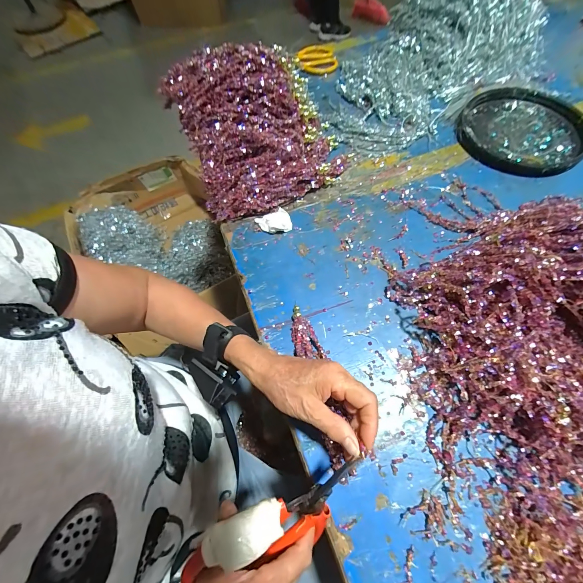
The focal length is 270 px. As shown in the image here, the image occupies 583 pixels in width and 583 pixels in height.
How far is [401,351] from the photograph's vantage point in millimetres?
342

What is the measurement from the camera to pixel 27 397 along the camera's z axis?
6.73 inches

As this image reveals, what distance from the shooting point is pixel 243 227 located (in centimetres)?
44.6

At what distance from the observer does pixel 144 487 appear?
0.212 metres

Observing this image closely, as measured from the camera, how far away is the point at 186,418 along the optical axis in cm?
31.7

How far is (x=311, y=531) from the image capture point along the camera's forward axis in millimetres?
248

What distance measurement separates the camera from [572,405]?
0.257 meters

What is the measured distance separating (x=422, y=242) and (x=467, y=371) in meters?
0.206

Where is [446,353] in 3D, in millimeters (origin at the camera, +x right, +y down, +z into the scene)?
(182, 73, 309)

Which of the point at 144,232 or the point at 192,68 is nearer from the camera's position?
the point at 192,68

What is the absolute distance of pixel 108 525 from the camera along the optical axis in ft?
0.596

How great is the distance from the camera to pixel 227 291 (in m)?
0.883

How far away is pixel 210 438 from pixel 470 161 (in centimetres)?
61.8

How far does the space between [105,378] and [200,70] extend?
0.419 m

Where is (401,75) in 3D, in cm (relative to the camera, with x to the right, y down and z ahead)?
(21.5, -42.0, 54.0)

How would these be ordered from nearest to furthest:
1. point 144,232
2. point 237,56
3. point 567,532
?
point 567,532 → point 237,56 → point 144,232

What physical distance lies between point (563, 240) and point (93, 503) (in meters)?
0.491

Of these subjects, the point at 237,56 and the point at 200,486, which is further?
the point at 237,56

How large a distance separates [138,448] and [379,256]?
367 millimetres

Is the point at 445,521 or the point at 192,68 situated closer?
the point at 445,521

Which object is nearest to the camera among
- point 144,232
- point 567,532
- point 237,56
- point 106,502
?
point 106,502

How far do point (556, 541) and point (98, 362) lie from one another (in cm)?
43.8

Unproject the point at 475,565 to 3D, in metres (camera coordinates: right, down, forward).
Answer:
(0.176, 0.263, 0.242)
